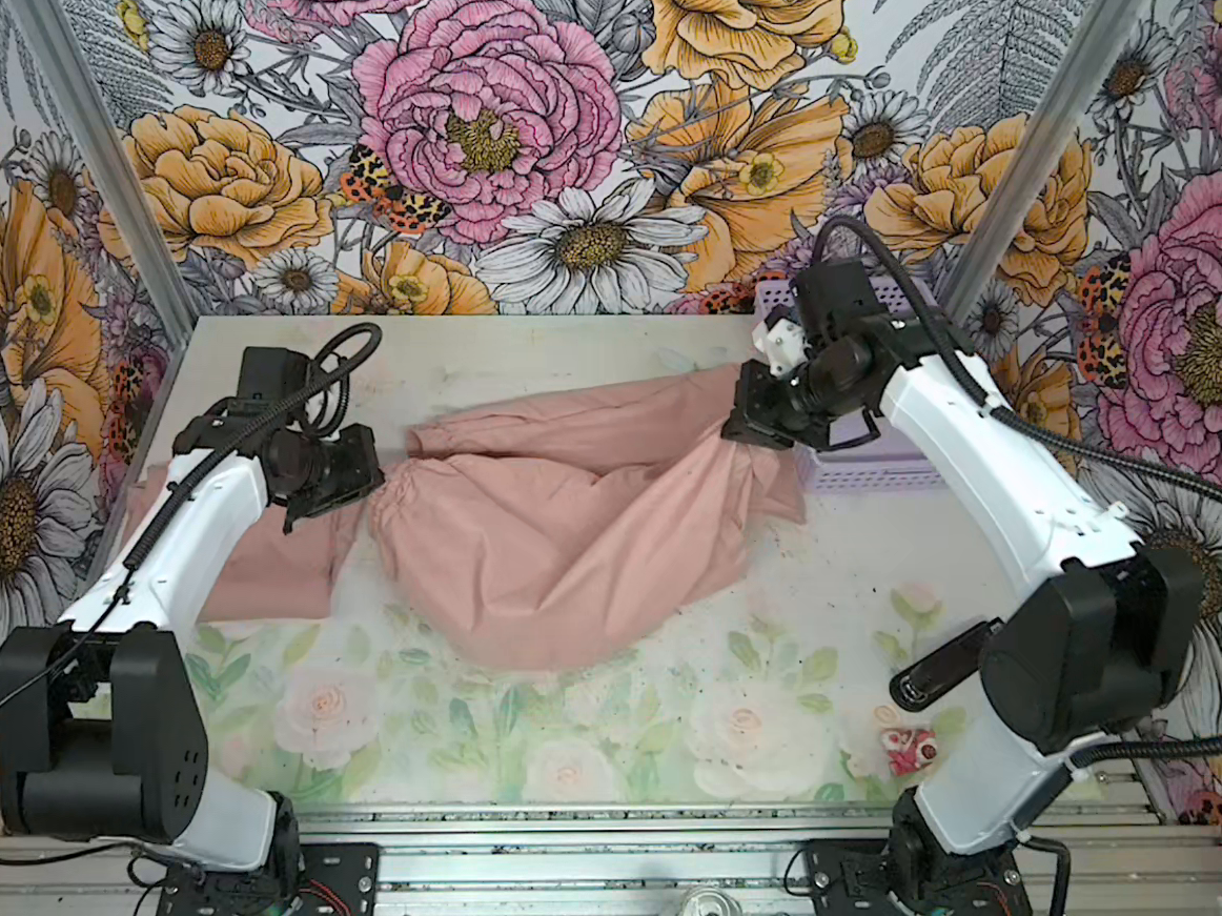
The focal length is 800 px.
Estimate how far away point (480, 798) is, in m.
0.808
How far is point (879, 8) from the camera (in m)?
0.917
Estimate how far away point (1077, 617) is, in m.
0.445
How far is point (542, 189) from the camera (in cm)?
109.9
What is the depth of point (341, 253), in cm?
118.3
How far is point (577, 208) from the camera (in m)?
1.122
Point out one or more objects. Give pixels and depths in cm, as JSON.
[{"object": "black remote-like device", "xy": [911, 689], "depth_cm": 87.0}, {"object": "small pink red toy", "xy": [908, 752], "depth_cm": 79.7}]
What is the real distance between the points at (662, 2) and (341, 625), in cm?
80.5
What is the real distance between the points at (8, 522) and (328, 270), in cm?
53.8
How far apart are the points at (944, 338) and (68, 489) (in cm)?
96.5
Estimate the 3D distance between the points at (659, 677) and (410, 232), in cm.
68.7
